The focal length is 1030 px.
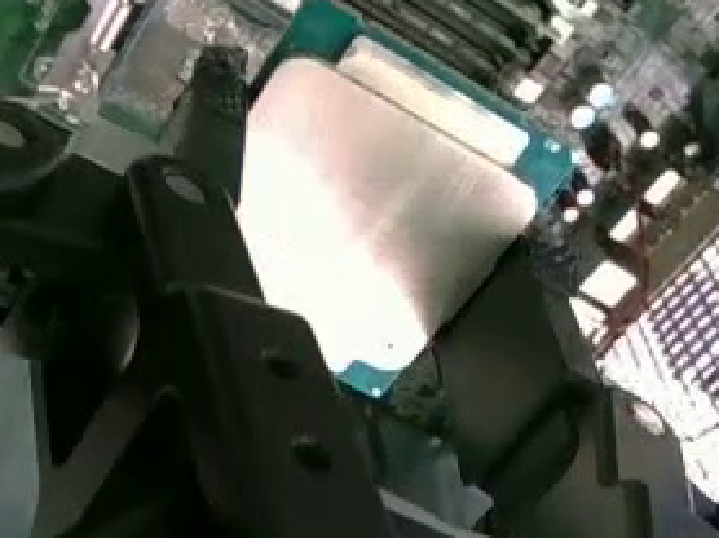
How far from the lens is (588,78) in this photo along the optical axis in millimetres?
350

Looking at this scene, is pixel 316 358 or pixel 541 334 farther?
pixel 541 334

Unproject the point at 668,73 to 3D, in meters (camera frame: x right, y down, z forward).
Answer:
(0.103, -0.066, 0.352)

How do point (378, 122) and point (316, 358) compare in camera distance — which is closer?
point (316, 358)

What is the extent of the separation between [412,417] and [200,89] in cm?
30.7

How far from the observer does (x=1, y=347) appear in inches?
4.01

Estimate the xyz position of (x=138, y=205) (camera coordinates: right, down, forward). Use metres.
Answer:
(-0.022, -0.006, 0.102)

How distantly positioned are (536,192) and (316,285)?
3.4cm

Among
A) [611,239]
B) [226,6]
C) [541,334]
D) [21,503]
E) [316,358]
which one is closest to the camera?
[316,358]

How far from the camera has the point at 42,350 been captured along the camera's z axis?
0.343 ft

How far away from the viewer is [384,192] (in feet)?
0.47

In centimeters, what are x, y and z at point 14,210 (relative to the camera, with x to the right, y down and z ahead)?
(-3.5, -0.6, 10.1)

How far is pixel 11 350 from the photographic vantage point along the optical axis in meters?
0.10

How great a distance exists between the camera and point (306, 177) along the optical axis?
0.14 m

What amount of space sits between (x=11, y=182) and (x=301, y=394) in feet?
0.12

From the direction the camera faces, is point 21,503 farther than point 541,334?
Yes

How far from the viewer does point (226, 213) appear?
0.11 m

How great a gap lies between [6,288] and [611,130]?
291 millimetres

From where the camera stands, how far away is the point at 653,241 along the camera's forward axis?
36.4cm

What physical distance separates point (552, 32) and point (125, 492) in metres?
0.27

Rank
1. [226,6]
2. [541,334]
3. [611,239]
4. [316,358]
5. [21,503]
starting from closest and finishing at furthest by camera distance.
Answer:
[316,358], [541,334], [21,503], [226,6], [611,239]

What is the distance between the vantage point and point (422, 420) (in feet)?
1.40
